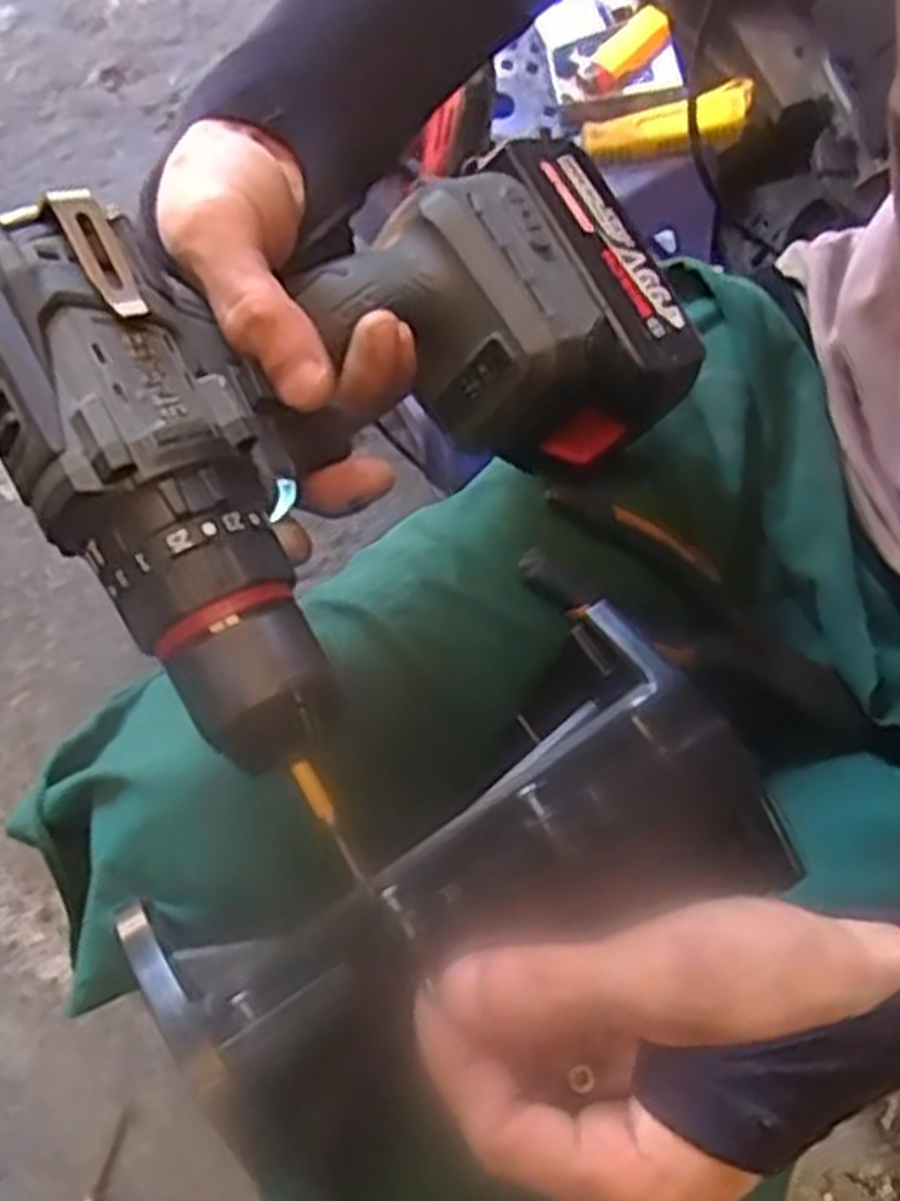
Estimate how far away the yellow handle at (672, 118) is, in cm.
71.5
